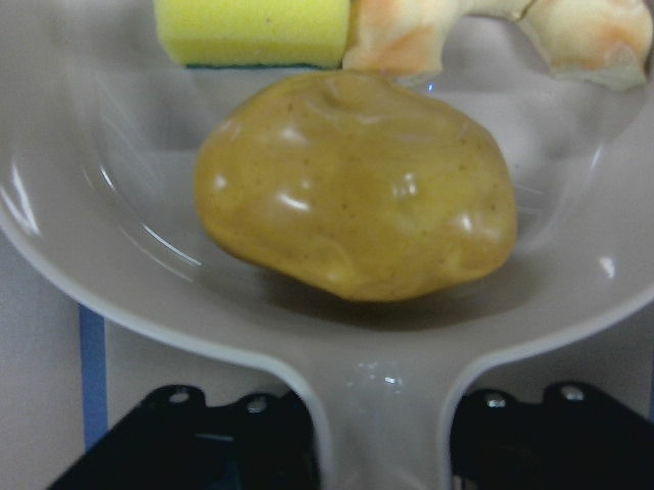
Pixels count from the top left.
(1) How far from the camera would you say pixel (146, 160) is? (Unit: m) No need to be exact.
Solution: around 0.18 meters
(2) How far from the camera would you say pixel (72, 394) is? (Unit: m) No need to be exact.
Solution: around 0.19 meters
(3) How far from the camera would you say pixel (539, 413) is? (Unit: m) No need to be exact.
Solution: around 0.10 meters
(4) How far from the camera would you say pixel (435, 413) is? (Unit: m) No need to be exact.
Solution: around 0.11 meters
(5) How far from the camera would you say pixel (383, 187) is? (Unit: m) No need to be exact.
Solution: around 0.12 meters
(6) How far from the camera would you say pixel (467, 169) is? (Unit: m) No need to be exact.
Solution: around 0.13 meters
